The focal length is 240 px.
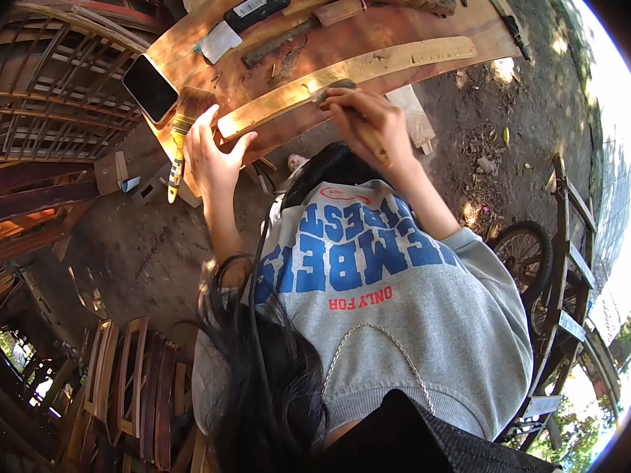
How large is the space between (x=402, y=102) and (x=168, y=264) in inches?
68.75

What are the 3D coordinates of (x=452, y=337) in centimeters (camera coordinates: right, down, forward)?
(11.6, 8.3, 16.6)

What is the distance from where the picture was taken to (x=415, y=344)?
0.555 feet

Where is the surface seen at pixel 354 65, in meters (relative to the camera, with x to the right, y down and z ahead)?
(0.058, -0.235, 0.269)

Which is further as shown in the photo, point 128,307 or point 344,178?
point 128,307

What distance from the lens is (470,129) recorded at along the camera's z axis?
1081 millimetres

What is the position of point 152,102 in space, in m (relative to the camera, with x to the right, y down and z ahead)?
(-0.287, -0.246, 0.312)

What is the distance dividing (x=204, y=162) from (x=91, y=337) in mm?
3578

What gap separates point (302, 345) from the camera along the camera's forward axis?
0.581ft

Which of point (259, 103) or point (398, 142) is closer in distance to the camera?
point (398, 142)

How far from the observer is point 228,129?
0.310 m

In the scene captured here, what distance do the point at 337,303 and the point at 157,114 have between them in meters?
0.428

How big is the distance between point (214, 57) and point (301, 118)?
186 mm

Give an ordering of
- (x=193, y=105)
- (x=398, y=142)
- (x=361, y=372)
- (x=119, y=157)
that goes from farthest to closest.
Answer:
(x=119, y=157) → (x=193, y=105) → (x=398, y=142) → (x=361, y=372)

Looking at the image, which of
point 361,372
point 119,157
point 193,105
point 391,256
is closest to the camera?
point 361,372

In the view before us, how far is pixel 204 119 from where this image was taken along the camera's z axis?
0.278 metres

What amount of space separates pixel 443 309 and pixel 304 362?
12.3cm

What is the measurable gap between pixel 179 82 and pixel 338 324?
44.7 cm

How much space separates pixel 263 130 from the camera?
1.186 ft

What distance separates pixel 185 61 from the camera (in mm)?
291

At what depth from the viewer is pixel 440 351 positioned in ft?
0.526

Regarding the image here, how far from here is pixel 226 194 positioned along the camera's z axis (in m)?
0.321

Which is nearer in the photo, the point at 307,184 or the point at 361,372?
the point at 361,372
